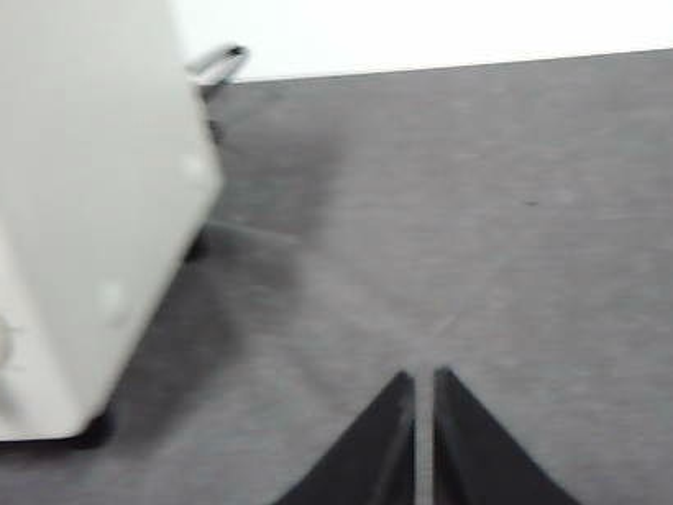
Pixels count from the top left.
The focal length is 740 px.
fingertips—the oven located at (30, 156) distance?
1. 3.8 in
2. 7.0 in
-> 2
